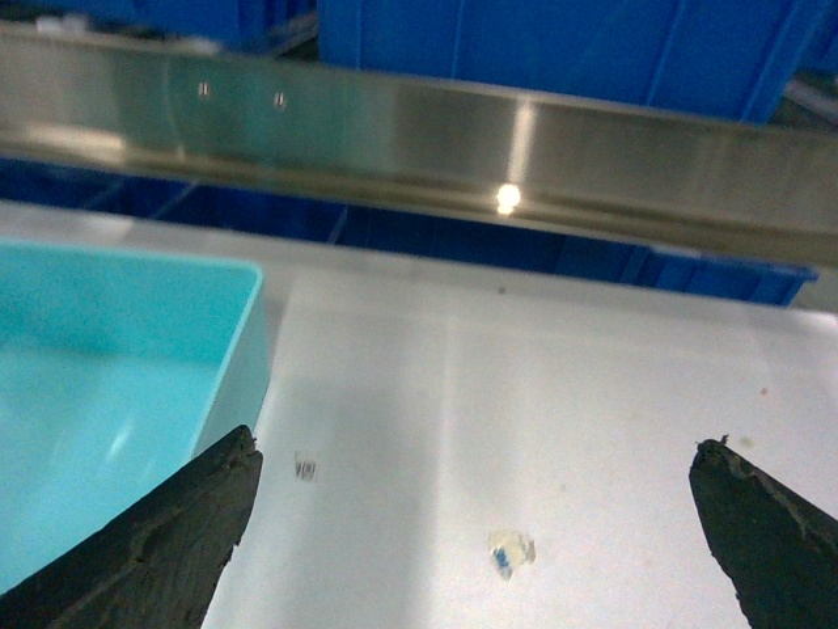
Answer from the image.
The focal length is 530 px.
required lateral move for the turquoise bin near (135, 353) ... left
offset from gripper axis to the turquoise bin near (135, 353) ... left: 22.8 centimeters, down: 14.0 centimeters
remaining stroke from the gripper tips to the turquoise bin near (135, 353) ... 24.1 centimeters
